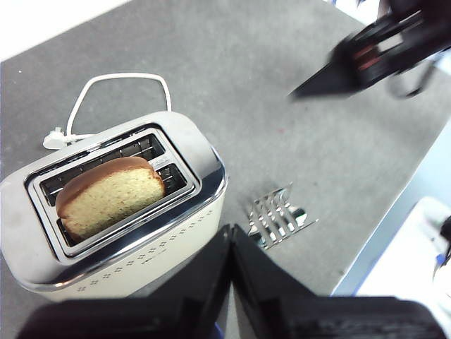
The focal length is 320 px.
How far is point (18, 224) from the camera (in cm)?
32.8
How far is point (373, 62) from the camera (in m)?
0.301
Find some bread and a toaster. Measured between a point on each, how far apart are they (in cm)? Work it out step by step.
Bread: at (111, 191), depth ~ 34.5 cm
Toaster: at (116, 261), depth ~ 33.0 cm
Gap across the image ~ 7.2 cm
Depth gap = 34.5 - 33.0 = 1.5 cm
Total distance = sqrt(gap across the image**2 + depth gap**2) = sqrt(7.2**2 + 1.5**2) = 7.4 cm
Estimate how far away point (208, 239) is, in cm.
49.8
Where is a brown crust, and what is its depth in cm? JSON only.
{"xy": [82, 181], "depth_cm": 33.0}
